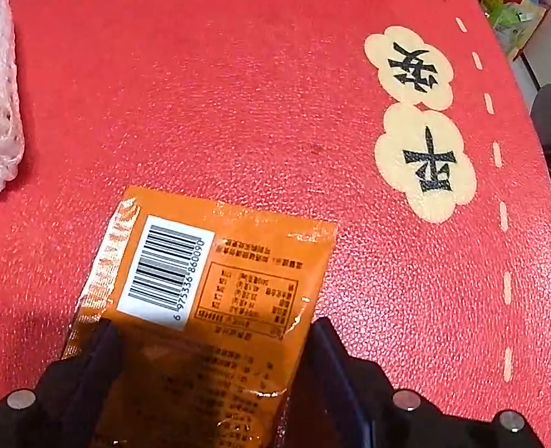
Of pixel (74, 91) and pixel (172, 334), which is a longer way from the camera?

Farther: pixel (74, 91)

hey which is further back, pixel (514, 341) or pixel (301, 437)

Pixel (514, 341) is farther.

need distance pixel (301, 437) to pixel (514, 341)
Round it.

Estimated: 10 centimeters.

